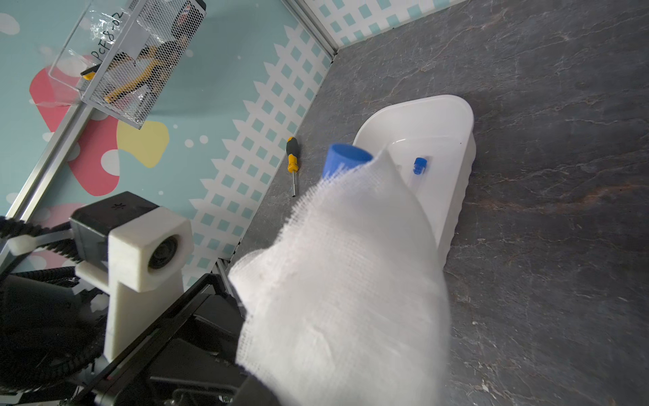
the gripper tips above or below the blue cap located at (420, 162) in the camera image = below
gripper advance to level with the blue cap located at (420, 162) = 25.3 cm
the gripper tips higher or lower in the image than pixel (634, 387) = higher
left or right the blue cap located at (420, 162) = right
